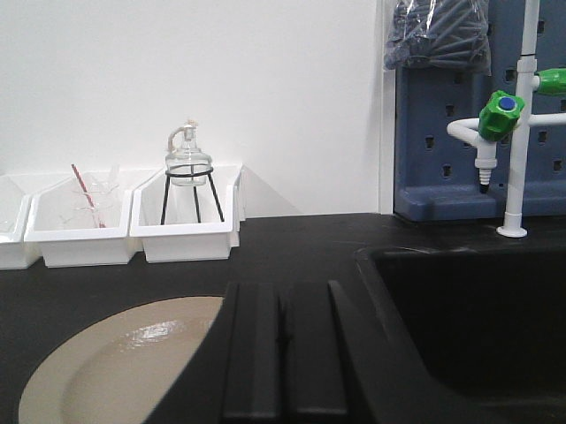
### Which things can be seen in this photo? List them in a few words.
Sink, tap, white trays, glass vessel, tripod, beige round object, blue panel, plastic bag

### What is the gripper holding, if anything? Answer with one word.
Nothing

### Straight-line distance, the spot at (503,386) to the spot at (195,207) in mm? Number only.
608

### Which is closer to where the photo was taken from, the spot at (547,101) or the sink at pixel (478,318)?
sink at pixel (478,318)

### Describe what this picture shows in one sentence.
A dark gripper reaches over a black worktop with a beige round object, white trays, a glass vessel on a tripod, and a sink with green-handled taps.

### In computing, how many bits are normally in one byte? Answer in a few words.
Eight bits

